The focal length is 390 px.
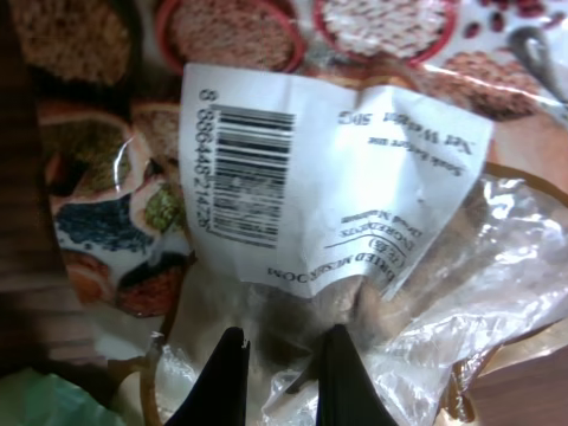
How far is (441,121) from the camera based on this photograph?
70 mm

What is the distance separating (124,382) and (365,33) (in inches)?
3.70

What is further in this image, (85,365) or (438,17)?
(85,365)

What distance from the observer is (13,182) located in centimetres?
6.6

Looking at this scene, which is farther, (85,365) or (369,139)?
(85,365)

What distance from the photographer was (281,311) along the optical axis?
84 millimetres

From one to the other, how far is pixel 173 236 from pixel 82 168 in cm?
2.0

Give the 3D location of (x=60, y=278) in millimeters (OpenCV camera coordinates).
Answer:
(-47, 14, 78)

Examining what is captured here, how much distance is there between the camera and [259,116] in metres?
0.062

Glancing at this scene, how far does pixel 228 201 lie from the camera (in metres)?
0.069

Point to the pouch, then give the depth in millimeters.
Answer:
(400, 295), 89 millimeters

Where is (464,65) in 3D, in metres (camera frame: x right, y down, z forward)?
(0.033, -0.027, 0.072)

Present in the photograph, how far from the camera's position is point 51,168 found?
0.207 ft

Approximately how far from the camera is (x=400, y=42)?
67 millimetres

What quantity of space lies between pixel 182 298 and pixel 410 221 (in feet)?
0.164

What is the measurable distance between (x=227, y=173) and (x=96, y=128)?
0.89 inches

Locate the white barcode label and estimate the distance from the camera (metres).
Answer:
(240, 178), 0.067 metres

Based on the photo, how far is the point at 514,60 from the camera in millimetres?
75
